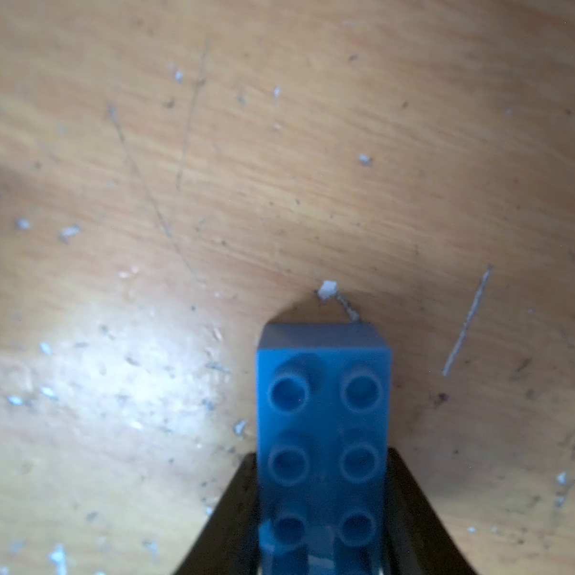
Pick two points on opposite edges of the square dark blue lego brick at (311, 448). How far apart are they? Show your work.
True span ~ 2.9 cm
Edge pixels: (258, 448), (385, 448)
Span in the image = 385 - 258 = 127 px
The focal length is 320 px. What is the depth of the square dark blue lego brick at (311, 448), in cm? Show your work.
Depth = focal length * true span / span in the image = 320 * 2.9 / 127 = 7.3 cm
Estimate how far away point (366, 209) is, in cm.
8.5
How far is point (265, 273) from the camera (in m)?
0.086
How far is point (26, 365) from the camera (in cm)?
8.8
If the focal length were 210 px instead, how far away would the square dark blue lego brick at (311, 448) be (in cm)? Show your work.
Depth = focal length * true span / span in the image = 210 * 2.9 / 127 = 4.8 cm
